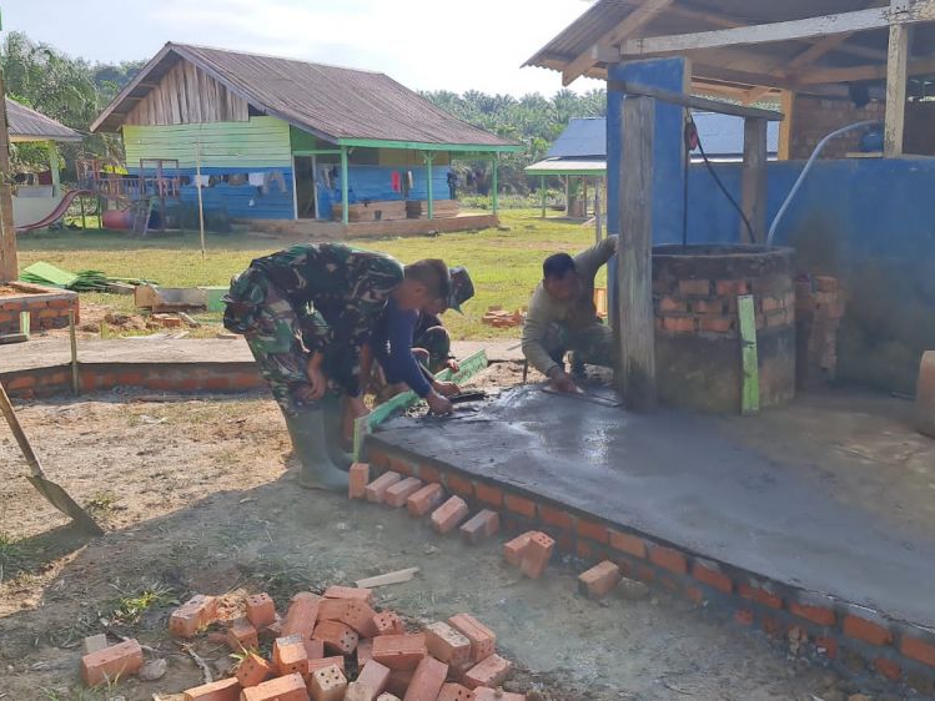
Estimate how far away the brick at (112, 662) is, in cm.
278.3
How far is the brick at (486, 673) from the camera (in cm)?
273.6
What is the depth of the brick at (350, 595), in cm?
309.2
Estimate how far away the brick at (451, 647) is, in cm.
280.3
